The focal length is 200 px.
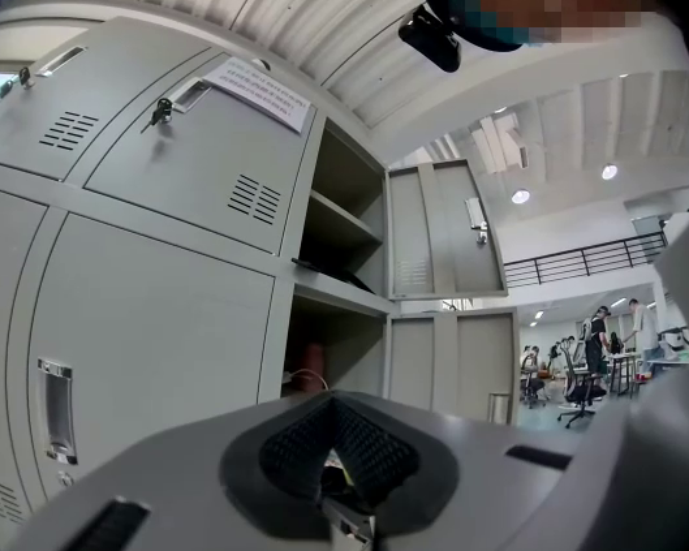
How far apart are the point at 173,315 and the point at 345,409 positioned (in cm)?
19.1

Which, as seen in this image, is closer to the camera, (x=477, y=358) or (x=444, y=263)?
(x=477, y=358)

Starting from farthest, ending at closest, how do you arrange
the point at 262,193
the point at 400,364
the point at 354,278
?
the point at 354,278 > the point at 400,364 > the point at 262,193

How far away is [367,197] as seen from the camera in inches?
26.25

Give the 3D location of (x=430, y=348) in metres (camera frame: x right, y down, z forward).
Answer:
(0.172, 0.142, 0.358)

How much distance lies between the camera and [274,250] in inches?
10.25

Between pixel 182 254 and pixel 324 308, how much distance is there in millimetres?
443

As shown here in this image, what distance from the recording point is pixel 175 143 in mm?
184

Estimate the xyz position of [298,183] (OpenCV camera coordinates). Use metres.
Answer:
(-0.076, -0.161, 0.321)

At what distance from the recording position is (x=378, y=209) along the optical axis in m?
0.61

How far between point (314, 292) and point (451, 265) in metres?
0.31

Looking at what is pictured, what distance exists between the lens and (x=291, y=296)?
0.861 feet

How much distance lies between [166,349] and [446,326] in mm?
429

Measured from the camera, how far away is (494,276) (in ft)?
1.22

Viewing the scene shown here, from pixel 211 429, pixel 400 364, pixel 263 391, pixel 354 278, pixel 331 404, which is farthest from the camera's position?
pixel 354 278

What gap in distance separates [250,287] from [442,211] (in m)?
0.47

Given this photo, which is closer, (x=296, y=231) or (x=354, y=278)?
(x=296, y=231)

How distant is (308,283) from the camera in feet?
0.95

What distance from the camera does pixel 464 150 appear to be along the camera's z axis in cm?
368.2

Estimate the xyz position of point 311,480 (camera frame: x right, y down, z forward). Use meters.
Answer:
(-0.015, 0.103, 0.068)

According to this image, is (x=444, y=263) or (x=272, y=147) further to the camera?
(x=444, y=263)

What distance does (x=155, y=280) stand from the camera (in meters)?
0.15

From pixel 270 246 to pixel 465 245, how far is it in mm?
422
